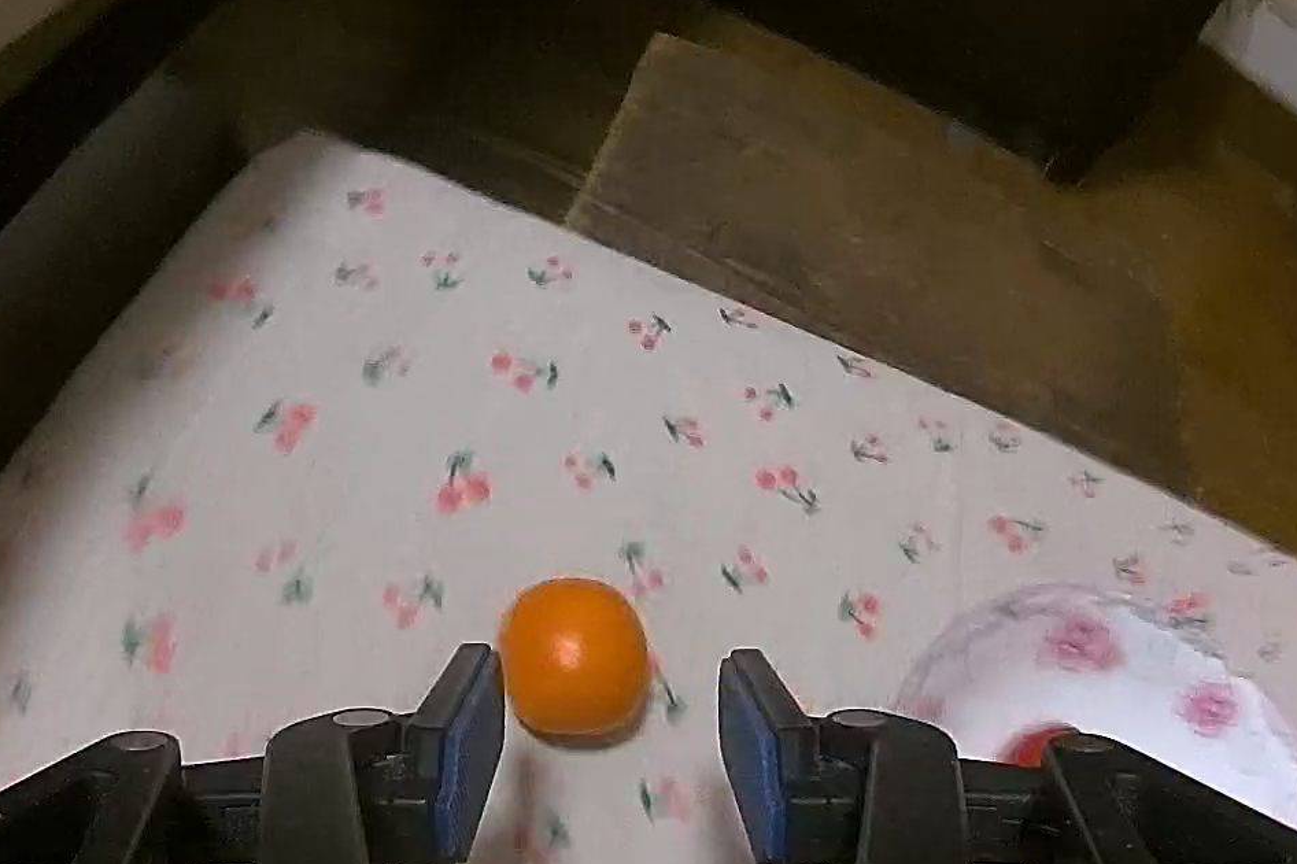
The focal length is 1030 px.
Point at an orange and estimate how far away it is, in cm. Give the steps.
Location: (573, 646)
Opposite edges: (573, 578), (573, 735)
Apparent size = 735 - 578 = 157 px
True size: about 3.4 cm
Distance = focal length * true size / apparent size = 1030 * 3.4 / 157 = 22.3 cm
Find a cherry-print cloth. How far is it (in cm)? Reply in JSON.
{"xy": [384, 398], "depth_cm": 26.5}
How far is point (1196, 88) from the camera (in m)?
1.20
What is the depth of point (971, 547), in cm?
30.2
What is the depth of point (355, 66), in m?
0.40
